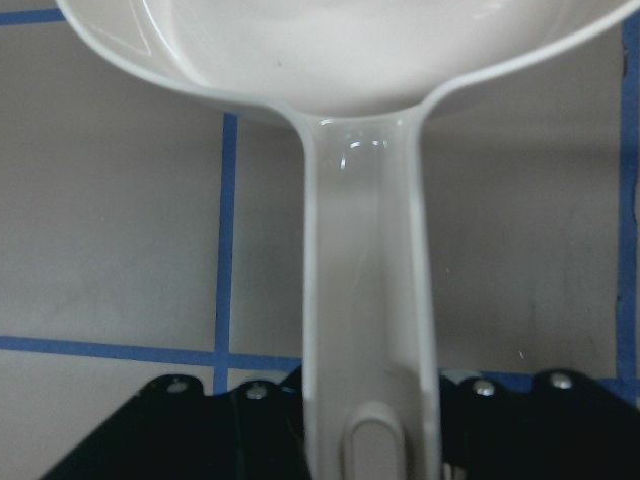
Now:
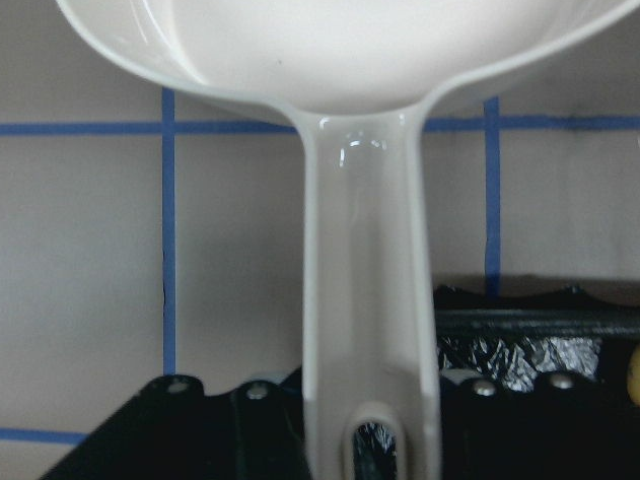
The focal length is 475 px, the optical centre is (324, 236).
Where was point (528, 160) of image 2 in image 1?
out of view
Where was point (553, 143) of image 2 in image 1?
out of view
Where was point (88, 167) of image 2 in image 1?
hidden
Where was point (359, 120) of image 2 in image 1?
moved
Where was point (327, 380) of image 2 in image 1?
moved
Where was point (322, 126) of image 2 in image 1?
moved
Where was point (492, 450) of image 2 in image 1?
on the gripper
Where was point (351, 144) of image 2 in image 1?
moved
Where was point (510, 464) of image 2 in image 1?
on the gripper
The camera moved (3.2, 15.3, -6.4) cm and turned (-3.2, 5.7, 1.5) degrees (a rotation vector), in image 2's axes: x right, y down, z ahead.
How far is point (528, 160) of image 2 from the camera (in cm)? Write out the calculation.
Same point in image 1: out of view, so can't triangulate
Depth ≈ 33.5 cm
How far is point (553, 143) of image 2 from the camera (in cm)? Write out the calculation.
Same point in image 1: out of view, so can't triangulate
Depth ≈ 33.4 cm
